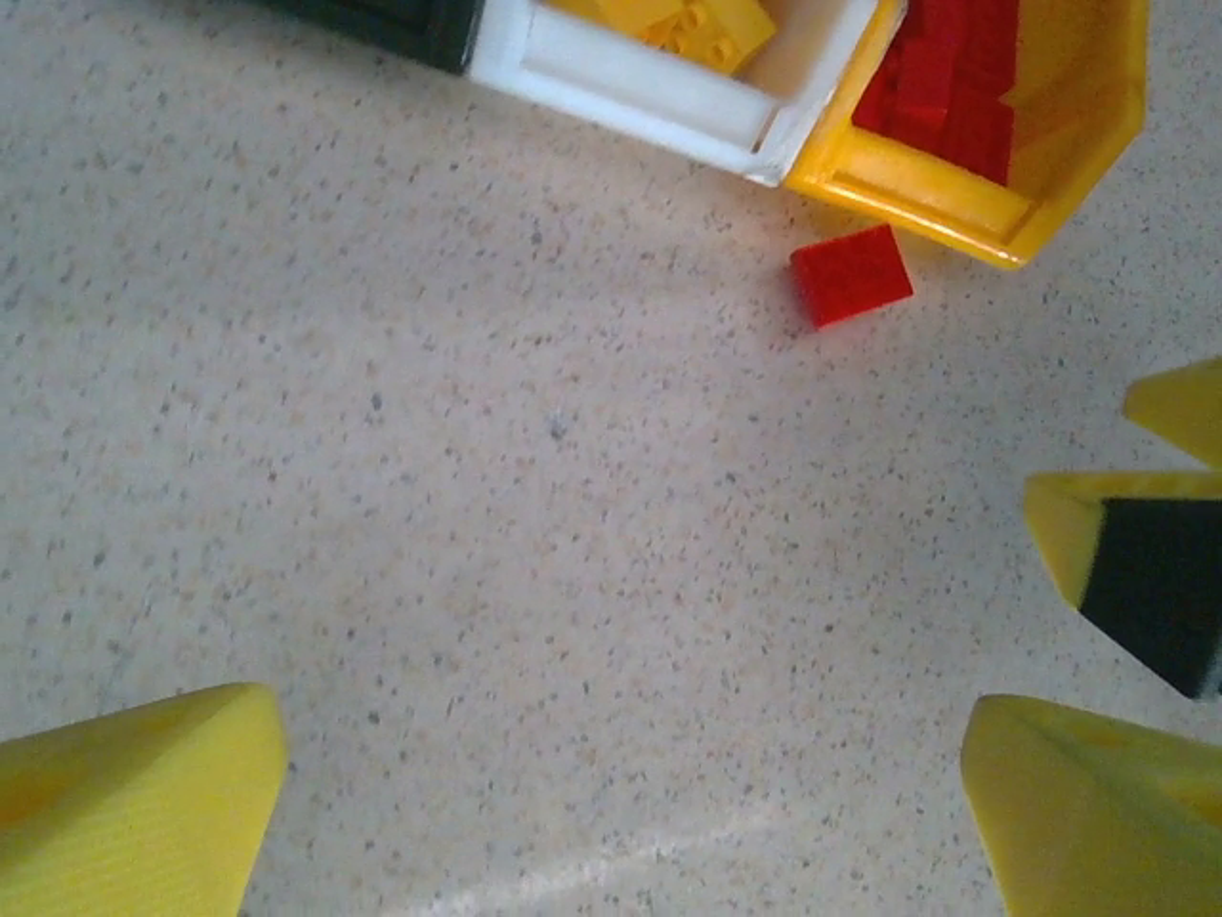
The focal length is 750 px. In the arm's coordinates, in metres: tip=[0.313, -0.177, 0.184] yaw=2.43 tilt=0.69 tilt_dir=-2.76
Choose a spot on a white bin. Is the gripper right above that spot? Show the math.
White bin: at (640, 86)
Going straight down, the gripper lands at: (443, 619)
Error right in the image ≈ 0.054 m
Error up in the image ≈ 0.180 m
Image right, in the arm's axes = (cos(yaw), sin(yaw)) = (cos(2.43), sin(2.43)) = (-0.757, 0.653)
Image up, in the arm's axes = (-sin(yaw), cos(yaw)) = (-0.653, -0.757)
Move = error right × image right + error up × image up = 0.054 × (-0.757, 0.653) + 0.180 × (-0.653, -0.757) = (-0.158, -0.101) m
Goal = tip + move = (0.313, -0.177) + (-0.158, -0.101) = (0.155, -0.278) m
Length of the move = √((-0.158)² + (-0.101)²) = 0.188 m
Lined up (within 0.02 m)? 0.188 ≥ 0.02, so no
